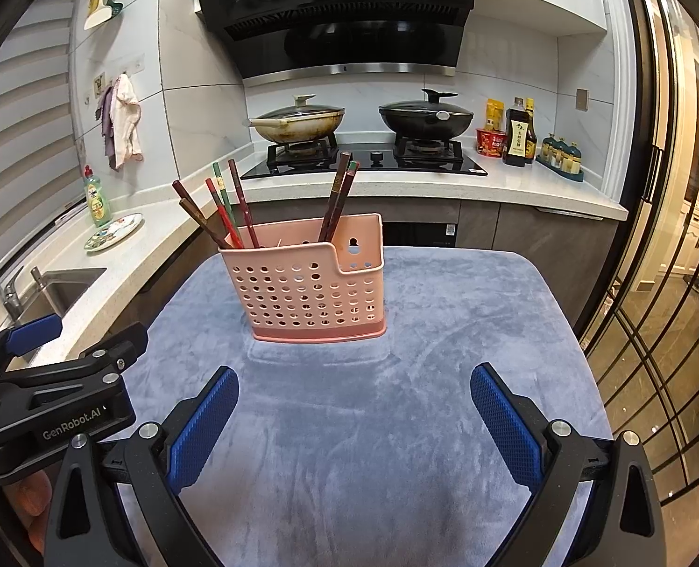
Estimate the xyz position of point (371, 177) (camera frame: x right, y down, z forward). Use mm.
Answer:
(58, -283, 740)

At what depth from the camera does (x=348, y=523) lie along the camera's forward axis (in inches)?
7.56

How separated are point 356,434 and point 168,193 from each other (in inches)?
34.51

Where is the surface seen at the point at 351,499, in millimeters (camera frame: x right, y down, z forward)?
(1, 198, 212)

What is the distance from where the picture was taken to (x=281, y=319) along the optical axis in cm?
36.0

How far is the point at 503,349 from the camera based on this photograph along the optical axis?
33.3 cm

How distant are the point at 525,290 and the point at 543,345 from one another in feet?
0.404

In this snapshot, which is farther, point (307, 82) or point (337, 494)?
point (307, 82)

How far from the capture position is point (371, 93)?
3.399 ft

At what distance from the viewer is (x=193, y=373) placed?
341 mm

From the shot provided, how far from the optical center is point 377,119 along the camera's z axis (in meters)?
1.107

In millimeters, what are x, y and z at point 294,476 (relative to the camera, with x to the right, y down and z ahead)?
(-54, 188, 233)

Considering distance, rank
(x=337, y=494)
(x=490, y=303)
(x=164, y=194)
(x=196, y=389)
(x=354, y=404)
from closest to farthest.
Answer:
(x=337, y=494) → (x=354, y=404) → (x=196, y=389) → (x=490, y=303) → (x=164, y=194)

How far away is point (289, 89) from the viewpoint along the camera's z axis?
41.08 inches

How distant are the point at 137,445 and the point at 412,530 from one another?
239 millimetres

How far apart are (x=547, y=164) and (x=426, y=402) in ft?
3.878

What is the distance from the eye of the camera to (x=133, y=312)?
17.90 inches

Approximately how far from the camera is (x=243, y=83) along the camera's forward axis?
987 millimetres

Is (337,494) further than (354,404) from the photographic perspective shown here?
No

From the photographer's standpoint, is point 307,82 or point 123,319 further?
point 307,82

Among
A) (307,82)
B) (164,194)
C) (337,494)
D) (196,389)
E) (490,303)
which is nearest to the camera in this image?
(337,494)

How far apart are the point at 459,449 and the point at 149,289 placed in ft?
1.972

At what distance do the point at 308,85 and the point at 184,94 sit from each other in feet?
1.853
